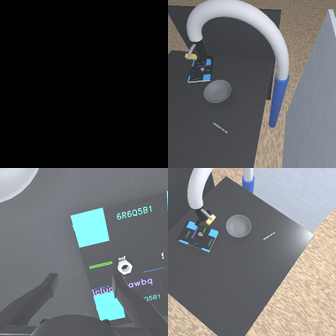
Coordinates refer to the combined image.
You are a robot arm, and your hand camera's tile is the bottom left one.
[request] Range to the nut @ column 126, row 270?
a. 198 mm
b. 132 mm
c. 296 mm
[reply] a
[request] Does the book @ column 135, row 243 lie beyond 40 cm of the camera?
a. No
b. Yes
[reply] a
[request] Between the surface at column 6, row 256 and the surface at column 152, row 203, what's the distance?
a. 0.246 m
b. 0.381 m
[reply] a
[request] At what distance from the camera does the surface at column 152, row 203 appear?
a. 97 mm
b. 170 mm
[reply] b
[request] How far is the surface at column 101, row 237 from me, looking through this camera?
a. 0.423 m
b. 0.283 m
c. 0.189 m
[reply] c
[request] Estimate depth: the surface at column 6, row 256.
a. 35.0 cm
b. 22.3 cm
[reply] b
